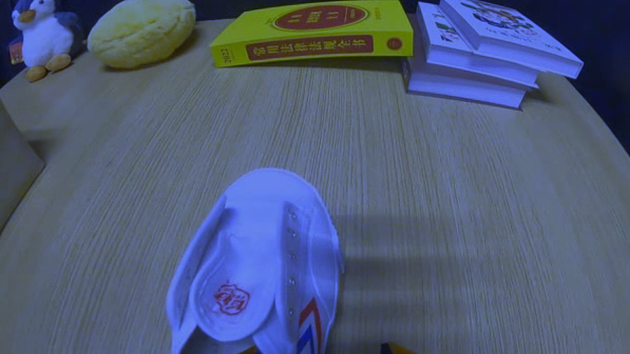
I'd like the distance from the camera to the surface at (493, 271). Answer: Relative to the camera, the surface at (493, 271) sits at a depth of 22.8 cm.
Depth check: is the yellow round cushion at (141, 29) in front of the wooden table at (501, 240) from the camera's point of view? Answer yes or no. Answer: no
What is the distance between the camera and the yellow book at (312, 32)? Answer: The yellow book at (312, 32) lies at roughly 40.4 cm from the camera.
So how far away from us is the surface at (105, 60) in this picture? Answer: In camera coordinates, the surface at (105, 60) has a depth of 43.5 cm.
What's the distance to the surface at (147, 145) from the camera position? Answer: The surface at (147, 145) lies at roughly 33.7 cm from the camera.
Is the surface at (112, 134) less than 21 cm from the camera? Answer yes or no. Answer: no
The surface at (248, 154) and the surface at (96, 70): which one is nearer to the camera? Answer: The nearer to the camera, of the surface at (248, 154) and the surface at (96, 70), is the surface at (248, 154).
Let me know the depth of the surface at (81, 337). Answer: The camera is separated from the surface at (81, 337) by 18.6 cm.
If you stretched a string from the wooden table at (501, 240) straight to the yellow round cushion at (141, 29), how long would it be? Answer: Between the wooden table at (501, 240) and the yellow round cushion at (141, 29), the distance is 52.1 cm.
